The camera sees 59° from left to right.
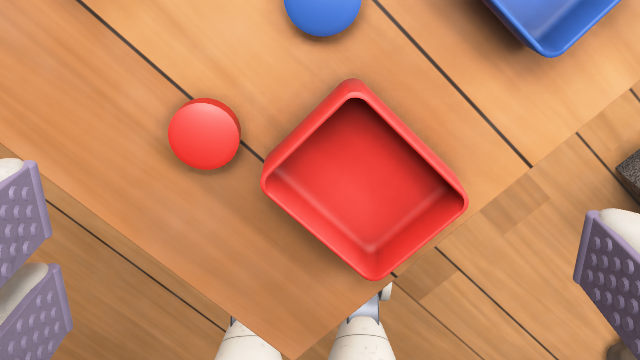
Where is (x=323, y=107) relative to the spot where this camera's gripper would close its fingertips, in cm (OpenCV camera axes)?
(0.3, -5.8, 20.3)

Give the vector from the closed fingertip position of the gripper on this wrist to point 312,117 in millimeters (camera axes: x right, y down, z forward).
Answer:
(-4, -52, 207)

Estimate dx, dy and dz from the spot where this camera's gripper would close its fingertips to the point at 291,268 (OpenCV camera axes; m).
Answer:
(-0.020, 0.048, 0.274)

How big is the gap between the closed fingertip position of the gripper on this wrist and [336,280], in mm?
284

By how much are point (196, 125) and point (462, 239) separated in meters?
1.046

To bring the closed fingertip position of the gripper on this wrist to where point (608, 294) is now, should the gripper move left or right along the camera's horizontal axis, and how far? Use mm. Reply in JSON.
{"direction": "right", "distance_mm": 61}

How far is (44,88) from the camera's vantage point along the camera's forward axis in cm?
35.0

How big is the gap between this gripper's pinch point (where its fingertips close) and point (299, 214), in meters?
0.221

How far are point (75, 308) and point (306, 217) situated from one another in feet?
3.946

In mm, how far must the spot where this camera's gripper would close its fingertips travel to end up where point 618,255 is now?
63

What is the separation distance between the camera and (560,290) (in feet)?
4.454

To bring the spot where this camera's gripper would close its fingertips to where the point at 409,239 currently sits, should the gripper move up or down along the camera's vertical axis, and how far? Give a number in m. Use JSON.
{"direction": "down", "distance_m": 0.023}

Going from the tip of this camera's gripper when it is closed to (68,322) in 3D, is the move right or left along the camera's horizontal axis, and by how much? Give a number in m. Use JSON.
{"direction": "left", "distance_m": 0.060}

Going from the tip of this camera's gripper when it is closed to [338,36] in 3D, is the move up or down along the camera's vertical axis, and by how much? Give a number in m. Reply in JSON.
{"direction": "up", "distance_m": 0.101}

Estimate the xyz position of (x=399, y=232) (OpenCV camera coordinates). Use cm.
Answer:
(5.4, 3.6, 38.6)

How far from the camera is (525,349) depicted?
4.696 feet

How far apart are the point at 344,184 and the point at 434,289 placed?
1.044 meters

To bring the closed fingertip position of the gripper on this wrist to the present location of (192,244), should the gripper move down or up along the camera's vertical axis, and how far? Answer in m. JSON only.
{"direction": "down", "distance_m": 0.030}

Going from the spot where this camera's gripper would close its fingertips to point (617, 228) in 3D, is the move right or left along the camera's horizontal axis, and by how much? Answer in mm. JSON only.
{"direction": "right", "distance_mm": 63}

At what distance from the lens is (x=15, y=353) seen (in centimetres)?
11.3
